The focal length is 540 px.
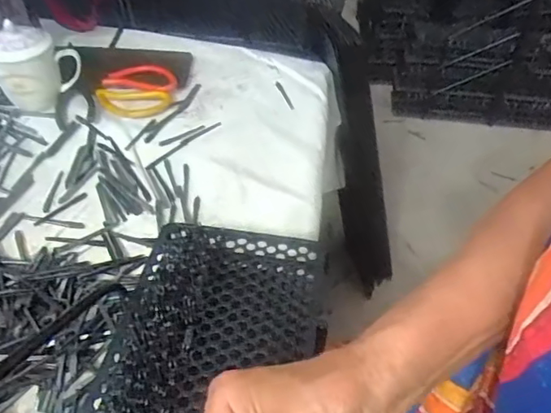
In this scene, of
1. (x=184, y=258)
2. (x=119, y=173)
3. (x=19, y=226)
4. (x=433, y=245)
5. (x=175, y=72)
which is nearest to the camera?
(x=184, y=258)

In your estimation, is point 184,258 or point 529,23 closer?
point 184,258

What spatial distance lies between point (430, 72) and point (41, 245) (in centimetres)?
142.0

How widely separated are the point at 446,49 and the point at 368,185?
2.440ft

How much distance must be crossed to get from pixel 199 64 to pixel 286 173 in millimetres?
278

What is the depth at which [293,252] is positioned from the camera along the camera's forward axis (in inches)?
18.00

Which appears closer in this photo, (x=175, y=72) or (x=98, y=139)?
(x=98, y=139)

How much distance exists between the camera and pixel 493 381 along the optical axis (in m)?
0.332

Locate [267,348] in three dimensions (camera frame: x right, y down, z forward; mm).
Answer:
(-6, 102, 387)

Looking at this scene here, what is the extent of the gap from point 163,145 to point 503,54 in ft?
4.422

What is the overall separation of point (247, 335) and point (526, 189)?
0.215 metres

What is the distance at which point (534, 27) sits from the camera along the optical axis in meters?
1.637

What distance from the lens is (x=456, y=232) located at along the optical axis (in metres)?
1.393

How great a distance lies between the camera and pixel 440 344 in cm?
28.5

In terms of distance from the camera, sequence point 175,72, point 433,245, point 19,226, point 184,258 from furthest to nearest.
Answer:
point 433,245 > point 175,72 > point 19,226 > point 184,258

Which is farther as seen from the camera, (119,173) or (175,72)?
(175,72)

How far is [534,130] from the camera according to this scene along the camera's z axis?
5.462 ft

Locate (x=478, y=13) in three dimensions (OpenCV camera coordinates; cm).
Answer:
(61.7, -58.7, 163.3)

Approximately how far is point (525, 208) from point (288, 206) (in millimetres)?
308

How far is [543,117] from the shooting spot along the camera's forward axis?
1682 mm

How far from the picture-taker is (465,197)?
4.764 ft

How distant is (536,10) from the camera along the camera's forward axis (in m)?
1.627

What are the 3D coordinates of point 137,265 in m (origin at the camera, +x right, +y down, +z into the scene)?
(-0.137, 0.059, 0.533)
